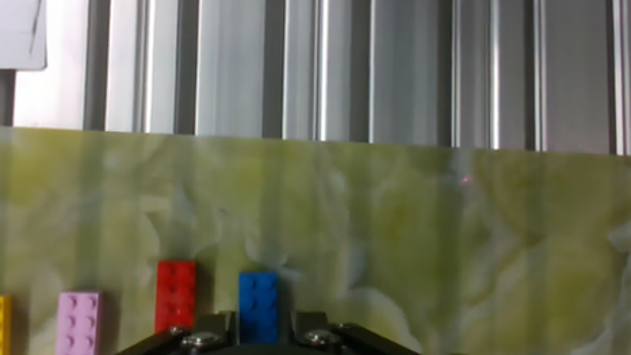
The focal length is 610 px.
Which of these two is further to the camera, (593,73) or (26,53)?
(593,73)

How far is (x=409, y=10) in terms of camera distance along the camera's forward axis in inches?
11.28

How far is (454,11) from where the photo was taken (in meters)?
0.289

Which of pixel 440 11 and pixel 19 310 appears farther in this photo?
pixel 440 11

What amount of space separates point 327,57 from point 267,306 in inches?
4.52

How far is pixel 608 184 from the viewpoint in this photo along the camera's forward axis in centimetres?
29.2

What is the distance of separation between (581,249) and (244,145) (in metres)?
0.160

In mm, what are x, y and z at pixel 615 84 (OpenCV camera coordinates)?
(140, -44, 296)

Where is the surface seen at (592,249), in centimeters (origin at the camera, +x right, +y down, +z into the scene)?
(12.5, 3.3, 29.0)

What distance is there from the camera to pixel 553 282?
0.943 ft

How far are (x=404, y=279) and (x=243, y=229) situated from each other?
0.076 m

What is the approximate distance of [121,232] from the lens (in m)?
0.265

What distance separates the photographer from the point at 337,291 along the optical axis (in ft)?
0.905

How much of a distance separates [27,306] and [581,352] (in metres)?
0.245

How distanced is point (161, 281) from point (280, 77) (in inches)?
4.10

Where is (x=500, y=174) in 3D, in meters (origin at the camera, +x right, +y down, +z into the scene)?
(0.084, -0.002, 0.287)

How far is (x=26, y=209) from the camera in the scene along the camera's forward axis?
261 millimetres

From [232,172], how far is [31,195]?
0.289 ft

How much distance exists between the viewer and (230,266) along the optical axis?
27.1 cm

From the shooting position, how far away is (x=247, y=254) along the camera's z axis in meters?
0.272
